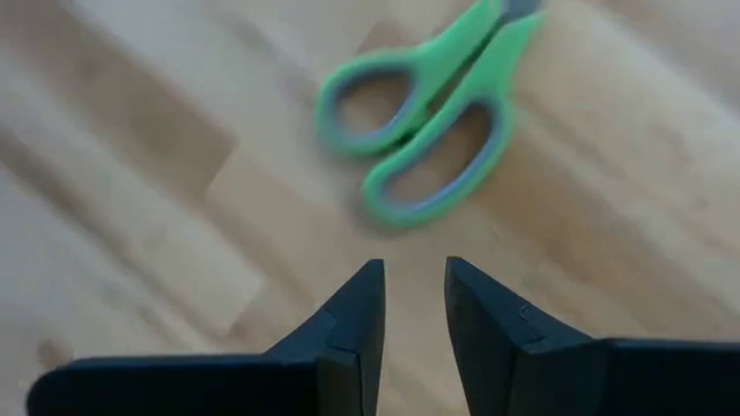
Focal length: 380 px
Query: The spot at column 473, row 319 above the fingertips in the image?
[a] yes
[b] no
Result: b
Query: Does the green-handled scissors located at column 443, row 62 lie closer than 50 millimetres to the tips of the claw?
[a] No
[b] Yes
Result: a
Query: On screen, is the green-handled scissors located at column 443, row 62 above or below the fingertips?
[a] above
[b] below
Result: a
